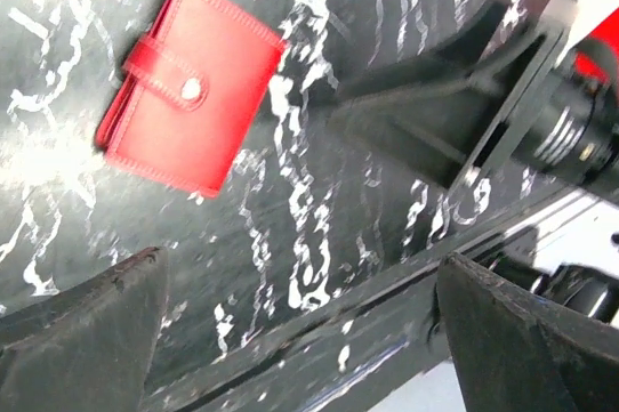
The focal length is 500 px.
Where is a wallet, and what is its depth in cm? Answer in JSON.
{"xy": [201, 63], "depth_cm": 26.9}
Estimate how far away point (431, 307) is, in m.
0.532
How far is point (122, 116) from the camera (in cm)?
25.3
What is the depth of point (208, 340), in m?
0.348
